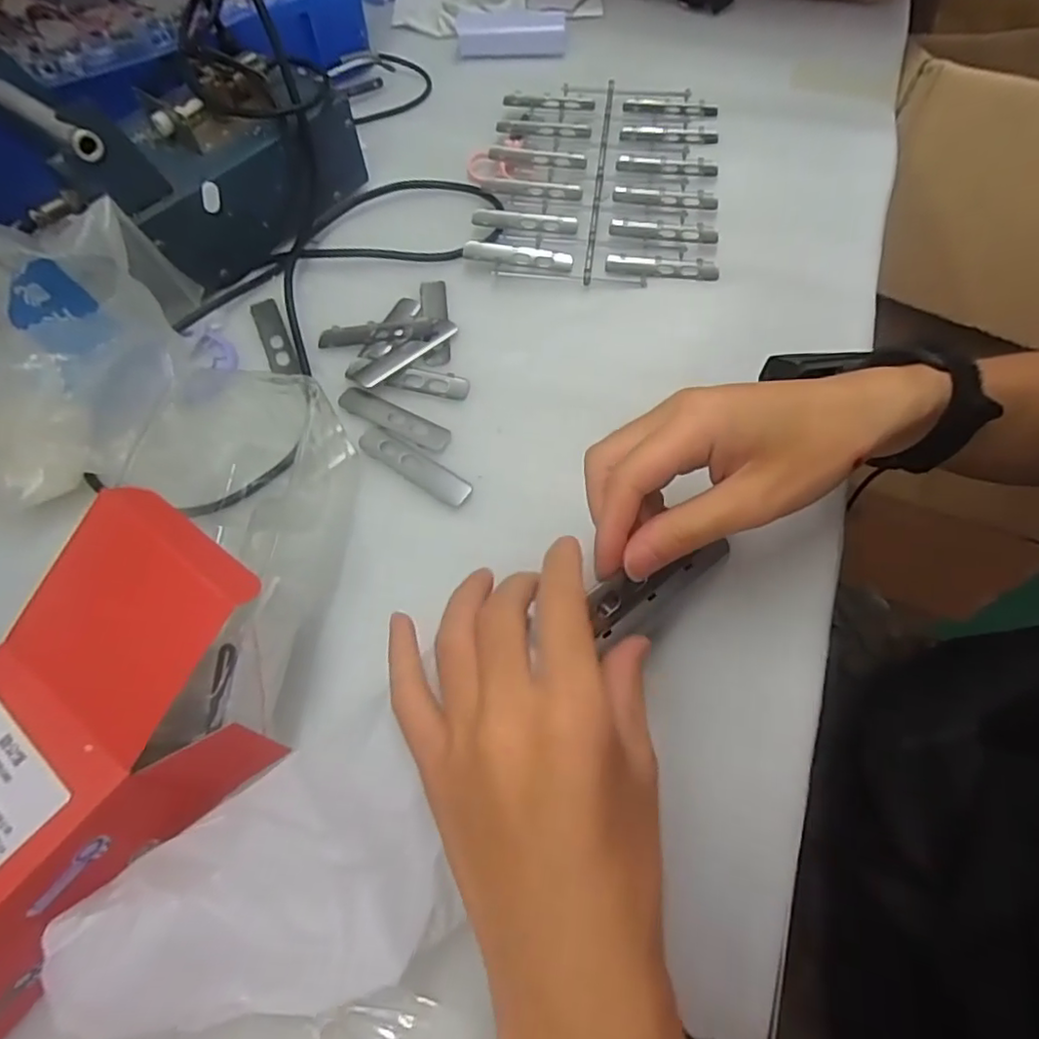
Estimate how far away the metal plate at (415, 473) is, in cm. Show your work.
Endpoints: (364, 433), (467, 500)
True size ≈ 7.3 cm
Size in the image = √((467 - 364)² + (500 - 433)²) = 123 px
Focal length ≈ 610 px
Depth = focal length × true size / size in the image = 610 × 7.3 / 123 = 36.2 cm
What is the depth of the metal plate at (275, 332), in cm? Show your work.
Endpoints: (263, 300), (290, 375)
True size ≈ 5.5 cm
Size in the image = √((290 - 263)² + (375 - 300)²) = 80 px
Depth = focal length × true size / size in the image = 610 × 5.5 / 80 = 41.9 cm
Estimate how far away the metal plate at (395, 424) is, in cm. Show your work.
Endpoints: (341, 394), (447, 446)
True size ≈ 7.3 cm
Size in the image = √((447 - 341)² + (446 - 394)²) = 118 px
Depth = focal length × true size / size in the image = 610 × 7.3 / 118 = 37.7 cm
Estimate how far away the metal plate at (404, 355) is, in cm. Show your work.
Endpoints: (355, 387), (454, 323)
True size ≈ 7.8 cm
Size in the image = √((454 - 355)² + (387 - 323)²) = 118 px
Depth = focal length × true size / size in the image = 610 × 7.8 / 118 = 40.3 cm
